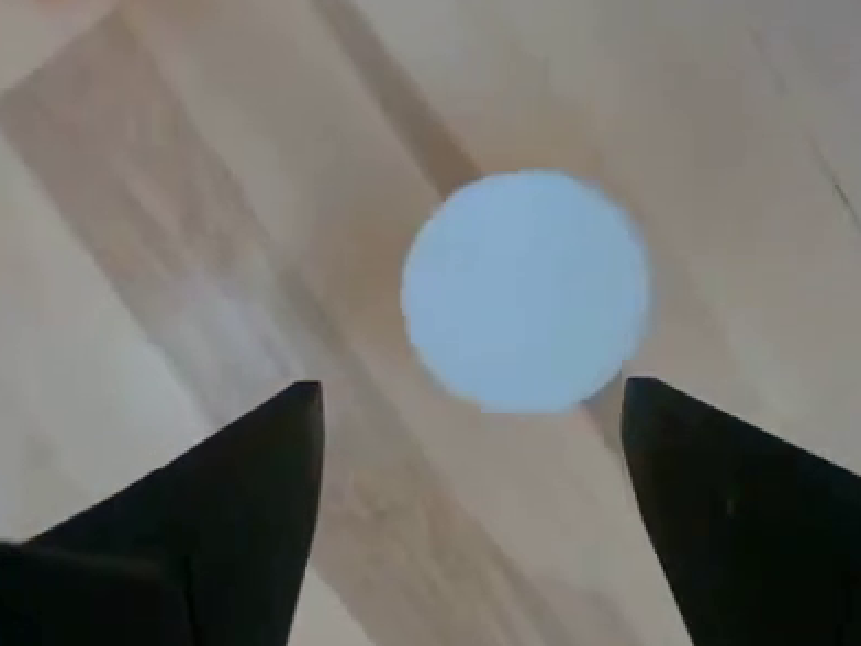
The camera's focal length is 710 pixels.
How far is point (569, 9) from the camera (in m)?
0.186
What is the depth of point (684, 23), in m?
0.186
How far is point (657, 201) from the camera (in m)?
0.192
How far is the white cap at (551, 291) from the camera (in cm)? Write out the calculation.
Real size ≈ 4.6 cm
Edges: (400, 291), (649, 291)
Apparent size = 649 − 400 = 249 px
Distance from the camera = focal length × real size / apparent size = 710 × 4.6 / 249 = 13.1 cm
